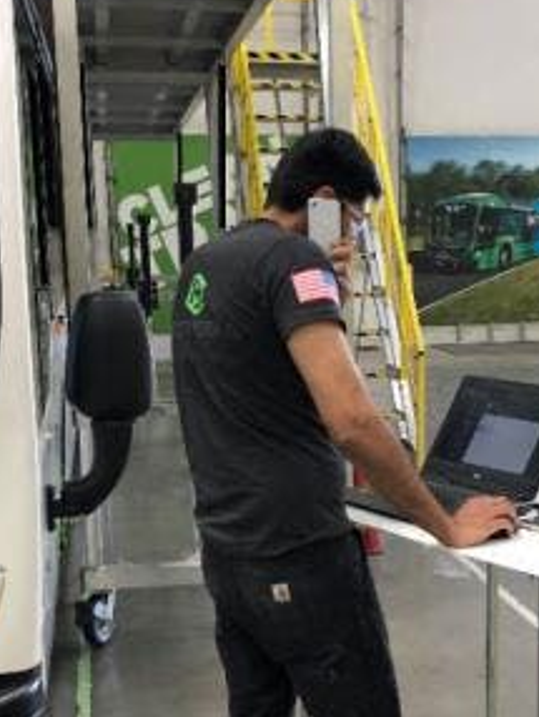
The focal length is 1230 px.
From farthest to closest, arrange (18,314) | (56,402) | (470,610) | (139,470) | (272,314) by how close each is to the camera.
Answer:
(139,470) > (470,610) > (56,402) > (18,314) > (272,314)

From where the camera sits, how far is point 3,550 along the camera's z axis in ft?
9.42

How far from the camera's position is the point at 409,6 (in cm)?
1722

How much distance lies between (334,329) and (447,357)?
14.2 m

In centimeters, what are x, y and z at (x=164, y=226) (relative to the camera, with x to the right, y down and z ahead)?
(-128, -159, 1563)

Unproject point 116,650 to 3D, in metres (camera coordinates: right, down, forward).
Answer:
(-0.67, 1.27, 5.32)

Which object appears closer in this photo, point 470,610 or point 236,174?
point 470,610

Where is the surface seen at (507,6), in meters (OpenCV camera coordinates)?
(3.28, -4.78, 17.35)

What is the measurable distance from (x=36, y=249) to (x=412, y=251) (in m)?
14.3

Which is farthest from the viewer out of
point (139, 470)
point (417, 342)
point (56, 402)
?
point (139, 470)

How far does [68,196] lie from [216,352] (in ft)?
6.52

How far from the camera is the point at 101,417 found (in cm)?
309

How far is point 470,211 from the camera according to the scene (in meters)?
17.5

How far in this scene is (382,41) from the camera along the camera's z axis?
1721 cm

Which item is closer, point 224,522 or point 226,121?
point 224,522

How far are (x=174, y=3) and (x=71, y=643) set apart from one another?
3070 mm

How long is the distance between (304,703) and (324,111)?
2735 millimetres

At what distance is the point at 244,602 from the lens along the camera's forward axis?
8.39 feet

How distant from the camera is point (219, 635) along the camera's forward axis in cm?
277

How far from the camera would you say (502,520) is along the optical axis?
2535 millimetres

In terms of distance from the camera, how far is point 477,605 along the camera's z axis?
230 inches

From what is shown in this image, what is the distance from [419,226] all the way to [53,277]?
1323cm

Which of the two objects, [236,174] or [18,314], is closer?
[18,314]
